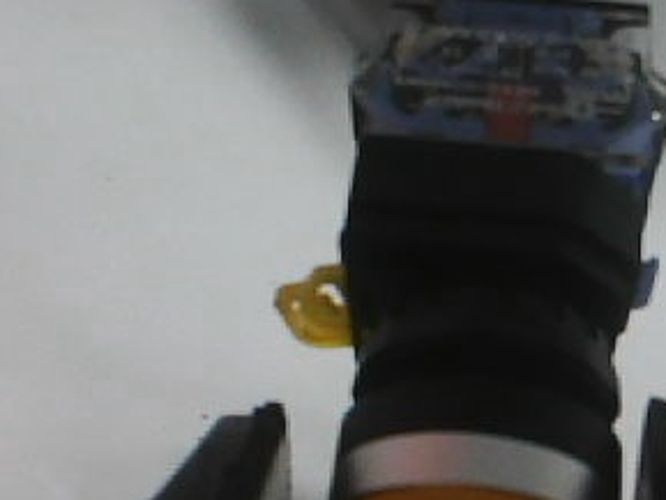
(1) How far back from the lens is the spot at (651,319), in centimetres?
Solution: Roughly 18.2 cm from the viewpoint.
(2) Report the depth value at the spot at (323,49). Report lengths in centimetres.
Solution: 16.1 cm.
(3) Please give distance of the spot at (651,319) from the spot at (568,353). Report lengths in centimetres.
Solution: Straight line: 7.9 cm.
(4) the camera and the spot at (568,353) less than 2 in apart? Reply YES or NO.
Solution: NO
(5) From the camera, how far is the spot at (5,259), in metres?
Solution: That's 0.209 m.
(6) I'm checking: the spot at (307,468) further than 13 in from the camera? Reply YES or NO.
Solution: NO
